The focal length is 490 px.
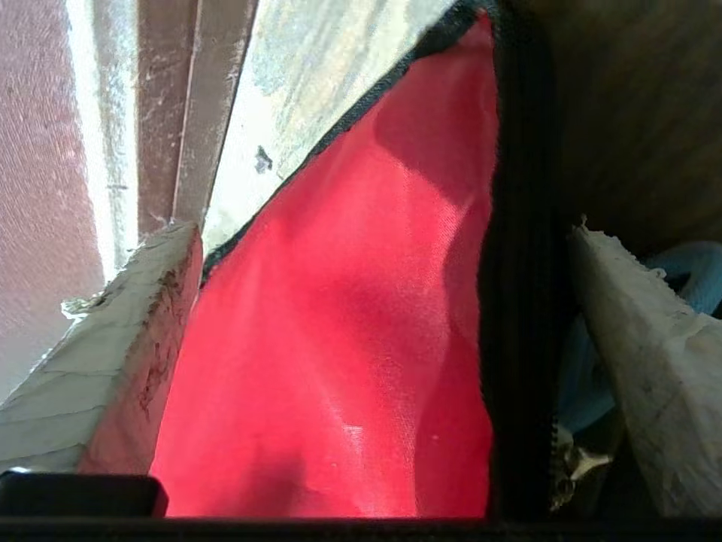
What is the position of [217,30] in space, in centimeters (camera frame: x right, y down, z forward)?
(-6.5, -10.9, 22.0)

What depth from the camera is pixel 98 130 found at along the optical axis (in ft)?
0.75

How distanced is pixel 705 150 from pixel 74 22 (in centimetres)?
21.4

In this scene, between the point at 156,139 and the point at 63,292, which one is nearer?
the point at 156,139

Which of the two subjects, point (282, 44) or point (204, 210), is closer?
point (282, 44)

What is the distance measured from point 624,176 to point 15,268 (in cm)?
30.8

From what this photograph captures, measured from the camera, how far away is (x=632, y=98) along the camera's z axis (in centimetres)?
14.6

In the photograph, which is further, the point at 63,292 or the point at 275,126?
the point at 63,292

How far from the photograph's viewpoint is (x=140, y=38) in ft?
0.63

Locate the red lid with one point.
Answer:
[343, 315]

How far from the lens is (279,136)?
0.857ft

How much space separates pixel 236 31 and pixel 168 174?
10.1 centimetres

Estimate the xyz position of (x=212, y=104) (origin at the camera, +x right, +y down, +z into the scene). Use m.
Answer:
(-0.080, -0.090, 0.261)

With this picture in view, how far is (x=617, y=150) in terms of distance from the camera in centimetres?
15.7

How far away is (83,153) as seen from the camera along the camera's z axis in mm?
236

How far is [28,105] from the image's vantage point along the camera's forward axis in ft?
0.63

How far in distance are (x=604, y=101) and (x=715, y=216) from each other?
49 millimetres

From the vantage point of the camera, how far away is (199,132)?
10.81 inches
